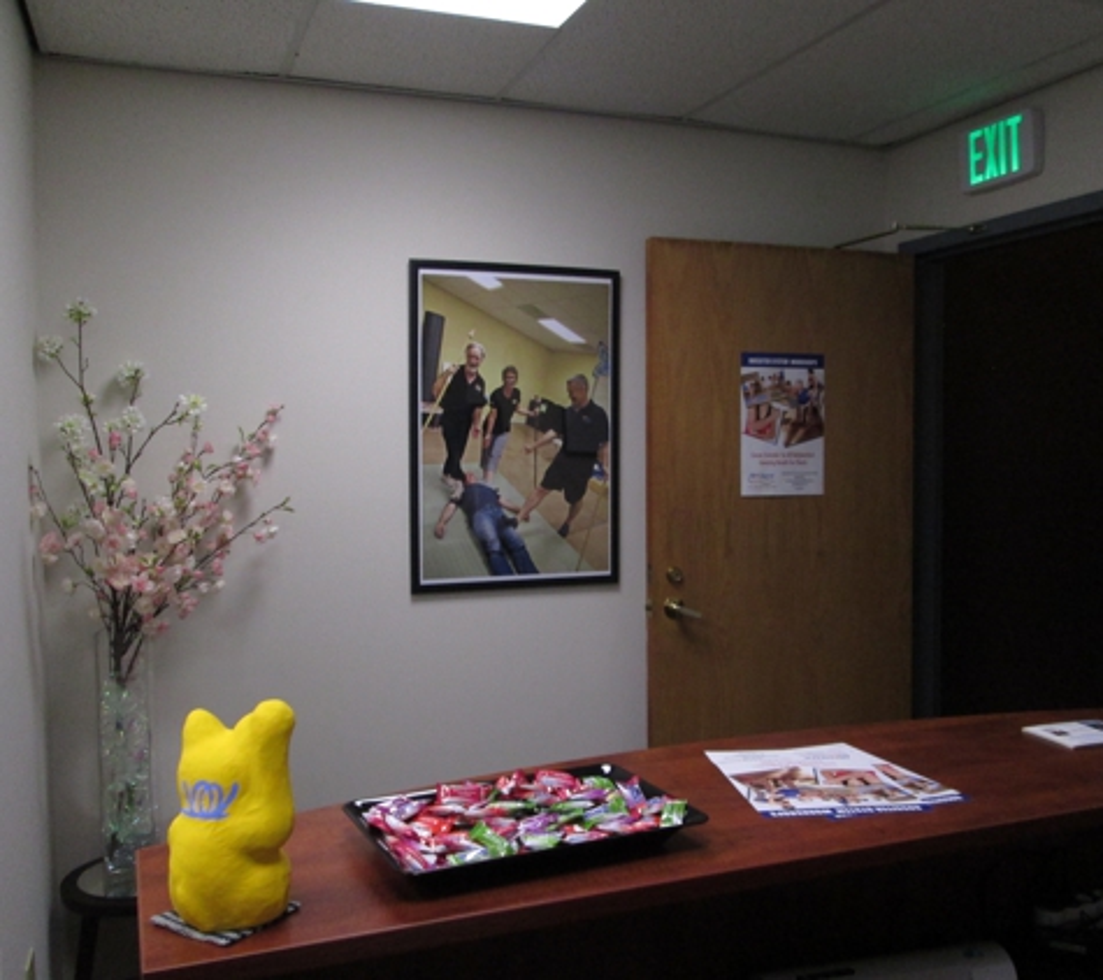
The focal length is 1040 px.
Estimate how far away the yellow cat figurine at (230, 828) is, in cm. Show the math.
Edges: (261, 702), (259, 925)
Real size ≈ 25.1 cm
Size in pixels = √((261 - 259)² + (925 - 702)²) = 223 px
Depth = focal length × real size / size in pixels = 1040 × 25.1 / 223 = 117.1 cm
